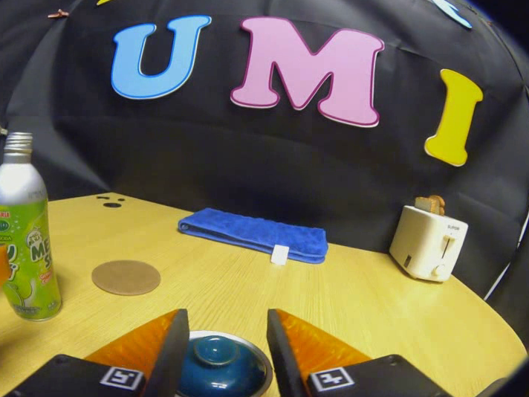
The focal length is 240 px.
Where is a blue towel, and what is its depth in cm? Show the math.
Position in the image: (256, 233)
Edge pixels: (180, 221), (327, 247)
Span in the image = sqrt((327 - 180)^2 + (247 - 221)^2) = 149 px
Real span: about 30.4 cm
Distance = focal length * real span / span in the image = 240 * 30.4 / 149 = 49.0 cm
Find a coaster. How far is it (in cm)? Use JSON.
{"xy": [128, 278], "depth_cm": 26.2}
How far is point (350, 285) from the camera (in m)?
0.318
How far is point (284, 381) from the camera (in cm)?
7.3
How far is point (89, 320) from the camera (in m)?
0.169
